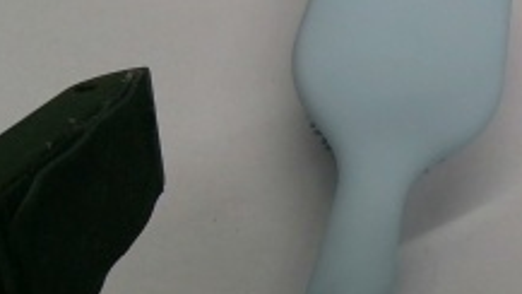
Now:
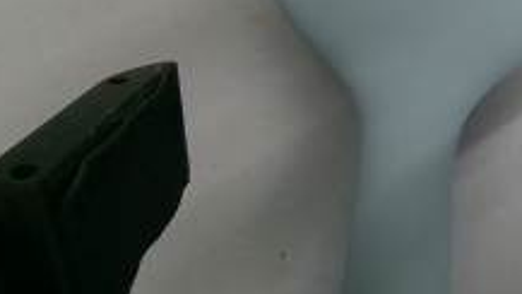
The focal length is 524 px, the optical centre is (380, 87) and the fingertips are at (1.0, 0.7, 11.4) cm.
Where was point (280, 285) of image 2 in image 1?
out of view
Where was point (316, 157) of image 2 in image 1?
[294, 225]
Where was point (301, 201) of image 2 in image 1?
[276, 256]
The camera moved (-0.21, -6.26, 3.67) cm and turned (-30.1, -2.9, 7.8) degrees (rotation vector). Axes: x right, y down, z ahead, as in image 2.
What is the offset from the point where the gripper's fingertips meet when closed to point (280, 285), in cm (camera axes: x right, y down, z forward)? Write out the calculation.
Same point in image 1: out of view, so can't triangulate
Depth ≈ 13.4 cm
Right of the camera = (x − centre x) × depth / focal length = (280 − 380) × 13.4 / 524 = -2.6 cm
Down from the camera = (y − centre y) × depth / focal length = (285 − 87) × 13.4 / 524 = 5.1 cm
From the fingertips = (right, down, depth) − fingertips = (-2.6, 5.1, 13.4) − (1.0, 0.7, 11.4) = (-3.6, 4.4, 2.0) cm
Between the fingers? no
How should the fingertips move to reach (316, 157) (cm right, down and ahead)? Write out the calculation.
Same point in image 1: (294, 225)
Lens distortion: small
Without the rotation = (294, 225) rotated by (30.1, 2.9, -7.8) degrees = (322, -47)
Parallax in y = -47 − 157 = -204 px
Pixels from centre = -47 − 87 = -134 px
Depth = (focal length × move down − pixels from centre × move ahead) / parallax = (524 × (-6.26) − (-134) × 3.67) / (-204) = (-3280.24 − (-491.78)) / (-204) = -2788.46 / (-204) = 13.7 cm
Right of the camera = (x − centre x) × depth / focal length = (316 − 380) × 13.7 / 524 = -1.7 cm
Down from the camera = (y − centre y) × depth / focal length = (157 − 87) × 13.7 / 524 = 1.8 cm
From the fingertips = (right, down, depth) − fingertips = (-1.7, 1.8, 13.7) − (1.0, 0.7, 11.4) = (-2.7, 1.1, 2.3) cm
Between the fingers? no
